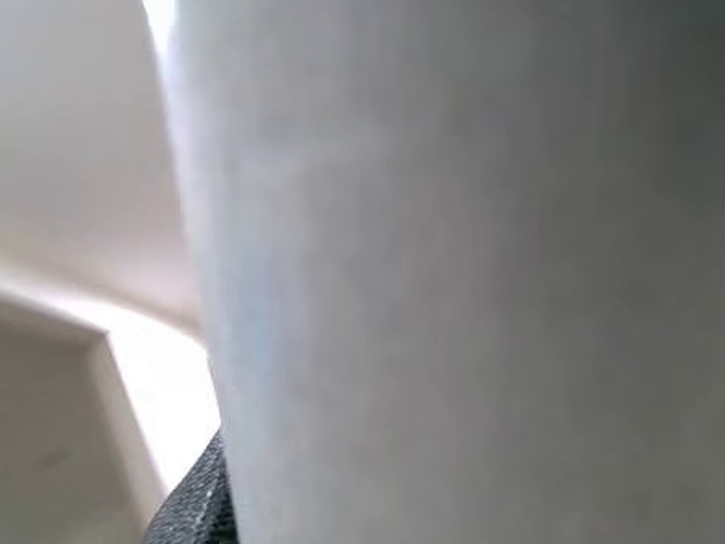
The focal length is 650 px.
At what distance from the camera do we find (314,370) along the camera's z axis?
1.99 inches

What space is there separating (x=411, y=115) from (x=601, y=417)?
2.5cm

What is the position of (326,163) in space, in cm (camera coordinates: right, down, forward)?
(-0.2, -0.7, 4.5)

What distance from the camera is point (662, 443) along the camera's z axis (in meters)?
0.046

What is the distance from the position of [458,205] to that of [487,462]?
2.0 cm

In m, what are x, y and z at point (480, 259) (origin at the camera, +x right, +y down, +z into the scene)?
(0.008, -0.001, 0.044)

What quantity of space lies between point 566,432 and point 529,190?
1.8 centimetres

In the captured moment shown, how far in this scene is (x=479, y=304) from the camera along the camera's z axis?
4.4 cm

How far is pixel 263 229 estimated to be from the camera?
1.95 inches

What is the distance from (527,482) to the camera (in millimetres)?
48

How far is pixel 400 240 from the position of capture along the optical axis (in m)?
0.044

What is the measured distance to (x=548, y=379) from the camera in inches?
1.78

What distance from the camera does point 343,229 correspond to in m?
0.045

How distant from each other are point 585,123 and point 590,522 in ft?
0.098

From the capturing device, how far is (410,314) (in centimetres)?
4.6

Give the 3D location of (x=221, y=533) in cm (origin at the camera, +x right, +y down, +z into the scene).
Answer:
(-1.4, 2.5, 6.2)

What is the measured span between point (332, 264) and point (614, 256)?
0.019 metres

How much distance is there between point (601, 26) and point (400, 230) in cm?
1.8
